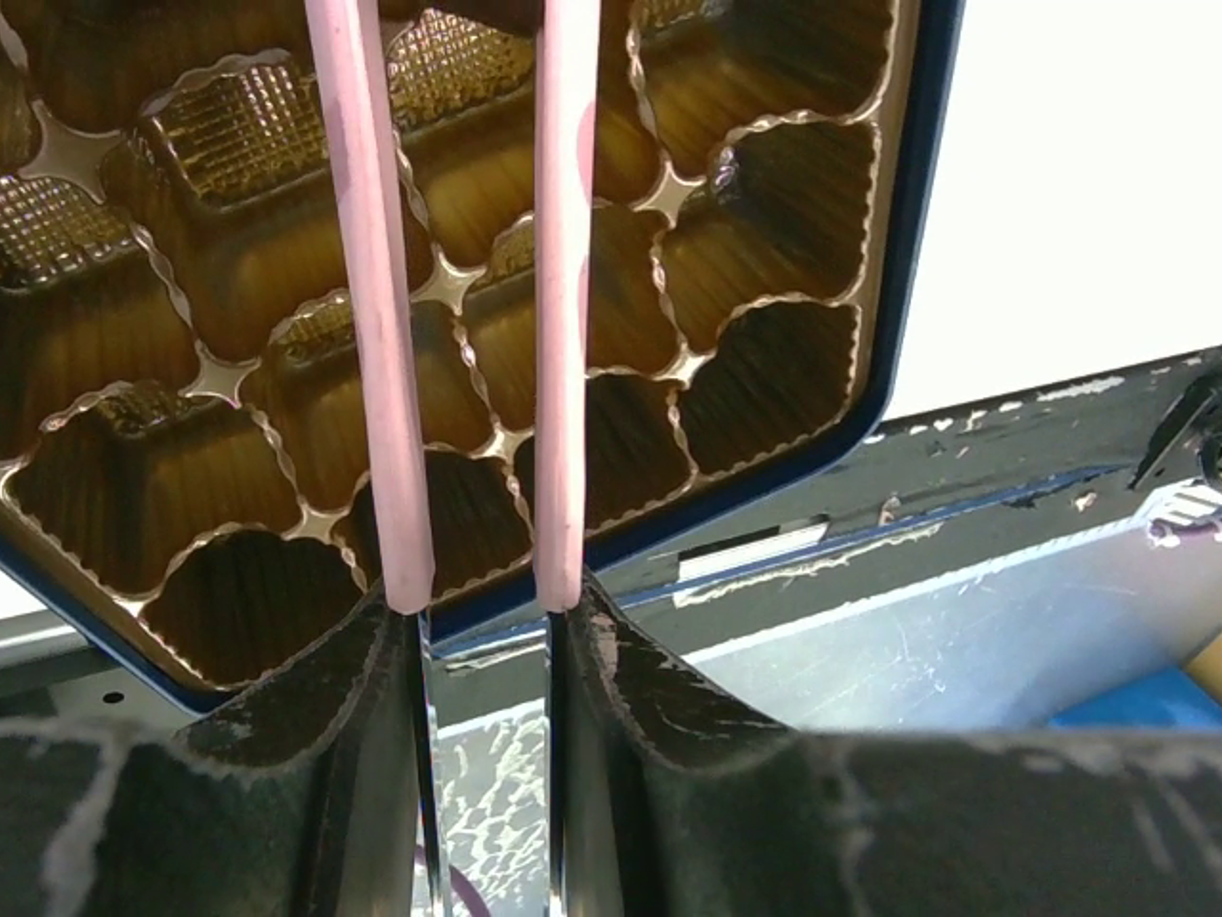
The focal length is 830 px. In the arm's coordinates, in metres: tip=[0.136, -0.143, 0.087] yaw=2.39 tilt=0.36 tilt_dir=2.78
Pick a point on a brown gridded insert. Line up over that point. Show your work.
Brown gridded insert: at (73, 306)
Going straight down, the gripper lands at: (428, 430)
Error right in the picture ≈ -0.063 m
Error up in the picture ≈ 0.027 m
Picture right, in the arm's axes = (cos(yaw), sin(yaw)) = (cos(2.39), sin(2.39)) = (-0.731, 0.683)
Picture up, in the arm's axes = (-sin(yaw), cos(yaw)) = (-0.683, -0.731)
Move = error right · picture right + error up · picture up = -0.063 · (-0.731, 0.683) + 0.027 · (-0.683, -0.731) = (0.028, -0.063) m
Target = tip + move = (0.136, -0.143) + (0.028, -0.063) = (0.164, -0.206) m
Distance to move = √(0.028² + (-0.063)²) = 0.069 m
Lined up to begin with (within 0.02 m)? 0.069 ≥ 0.02, so no
